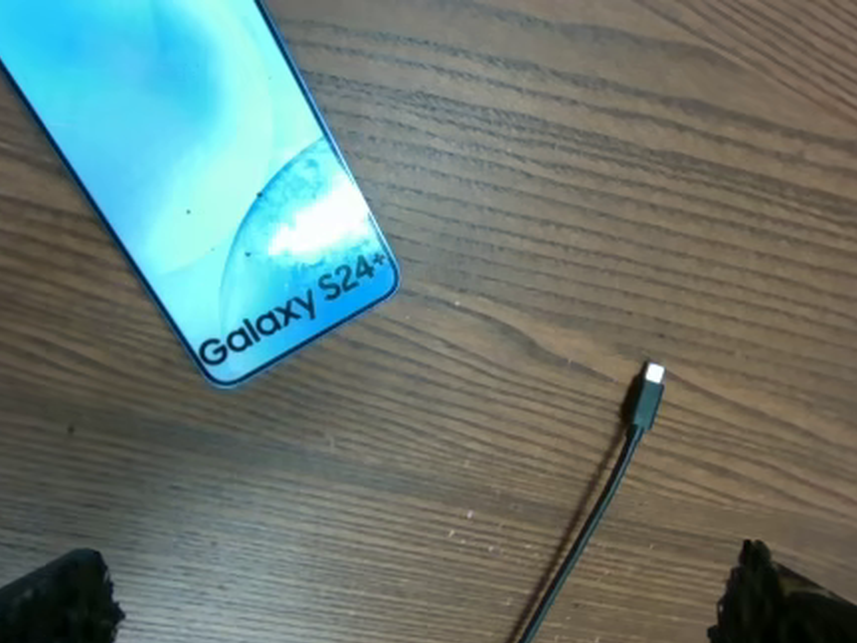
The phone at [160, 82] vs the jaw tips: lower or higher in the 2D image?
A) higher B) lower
A)

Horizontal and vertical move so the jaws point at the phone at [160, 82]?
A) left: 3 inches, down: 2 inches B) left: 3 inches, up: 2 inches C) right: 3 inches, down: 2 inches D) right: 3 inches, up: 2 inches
B)

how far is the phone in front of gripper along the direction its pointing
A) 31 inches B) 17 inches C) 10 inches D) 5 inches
D)

